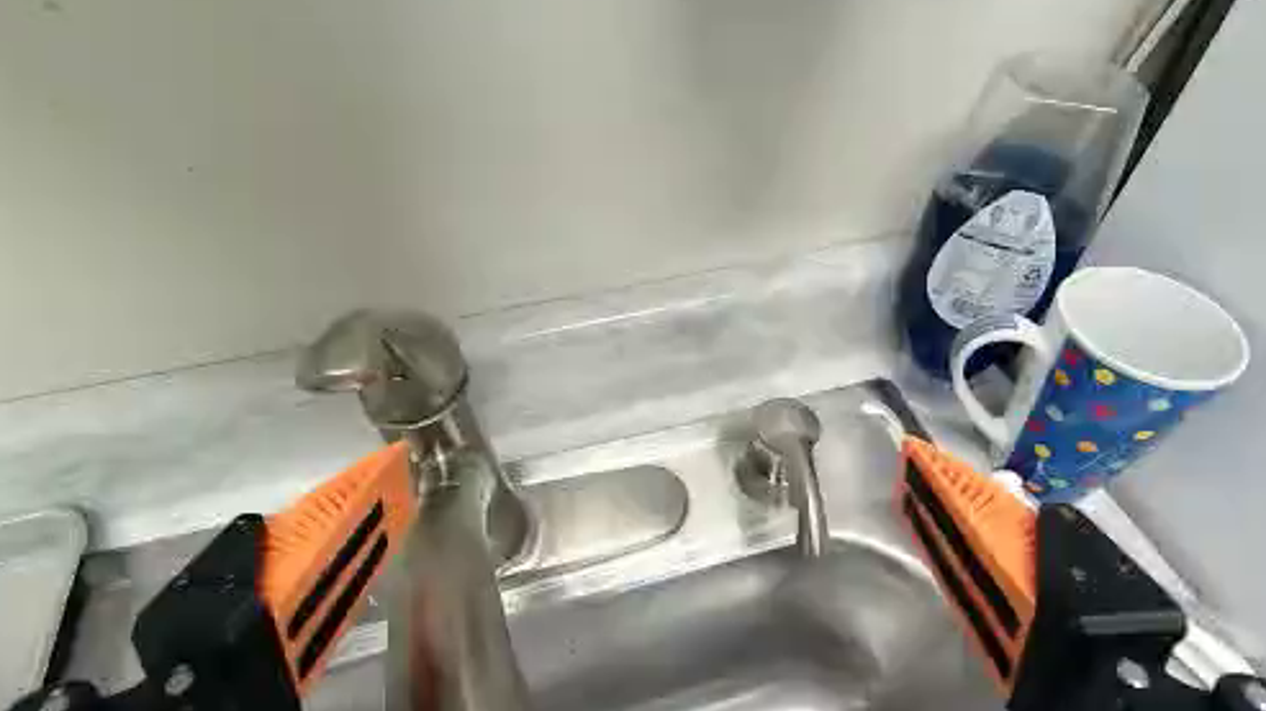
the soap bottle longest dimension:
21 centimeters
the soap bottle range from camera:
33 centimeters
